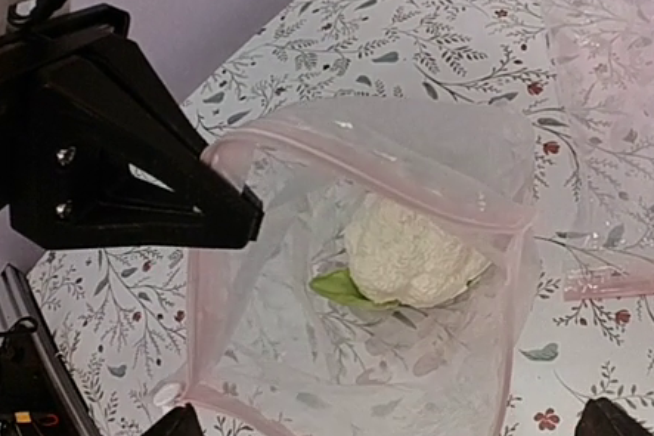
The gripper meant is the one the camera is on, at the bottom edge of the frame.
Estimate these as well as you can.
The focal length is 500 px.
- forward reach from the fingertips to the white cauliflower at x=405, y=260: 9 inches
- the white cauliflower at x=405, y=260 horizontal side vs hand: right
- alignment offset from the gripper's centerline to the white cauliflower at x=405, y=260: 1 inch to the right, then 5 inches down
